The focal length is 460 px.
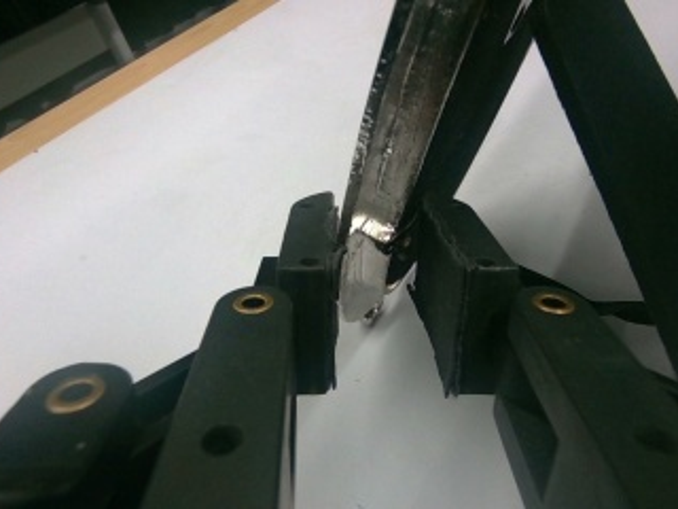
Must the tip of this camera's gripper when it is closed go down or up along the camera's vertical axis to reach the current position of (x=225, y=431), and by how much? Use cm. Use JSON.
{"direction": "down", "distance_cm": 2.6}

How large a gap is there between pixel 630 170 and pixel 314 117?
21.7 centimetres

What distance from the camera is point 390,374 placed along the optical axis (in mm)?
166

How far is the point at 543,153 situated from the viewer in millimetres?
234

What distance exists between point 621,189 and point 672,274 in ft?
0.092

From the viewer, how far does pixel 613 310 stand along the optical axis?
16.7 centimetres

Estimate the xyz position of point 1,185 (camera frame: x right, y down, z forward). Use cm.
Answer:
(-21.6, -4.4, 29.7)

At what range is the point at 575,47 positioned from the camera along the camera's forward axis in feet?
0.323

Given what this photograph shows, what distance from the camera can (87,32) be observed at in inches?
65.41

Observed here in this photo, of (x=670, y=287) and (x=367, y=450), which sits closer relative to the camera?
(x=670, y=287)

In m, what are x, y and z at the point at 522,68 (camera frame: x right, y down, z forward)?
(0.120, -0.121, 0.296)

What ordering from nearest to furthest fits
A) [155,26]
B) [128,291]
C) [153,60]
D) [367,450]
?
[367,450] < [128,291] < [153,60] < [155,26]

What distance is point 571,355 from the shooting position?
0.209 feet

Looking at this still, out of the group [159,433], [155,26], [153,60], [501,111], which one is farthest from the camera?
[155,26]

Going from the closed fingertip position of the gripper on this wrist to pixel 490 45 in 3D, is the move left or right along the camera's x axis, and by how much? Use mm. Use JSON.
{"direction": "right", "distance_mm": 21}

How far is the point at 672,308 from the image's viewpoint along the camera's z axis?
11.2cm

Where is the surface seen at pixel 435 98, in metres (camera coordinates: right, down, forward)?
(0.018, -0.030, 0.087)

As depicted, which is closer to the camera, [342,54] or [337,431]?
[337,431]

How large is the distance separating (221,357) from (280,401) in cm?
1.2

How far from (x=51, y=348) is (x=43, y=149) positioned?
184mm

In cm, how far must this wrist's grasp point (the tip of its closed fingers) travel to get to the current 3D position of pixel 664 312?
7.6

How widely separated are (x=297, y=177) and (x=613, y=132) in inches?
6.84

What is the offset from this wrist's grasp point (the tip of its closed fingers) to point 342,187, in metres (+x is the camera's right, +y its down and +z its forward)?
(-0.005, -0.030, 0.134)

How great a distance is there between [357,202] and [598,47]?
0.065m

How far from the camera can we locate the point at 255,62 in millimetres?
365

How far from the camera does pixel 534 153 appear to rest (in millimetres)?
235

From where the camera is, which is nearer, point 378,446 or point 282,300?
point 282,300
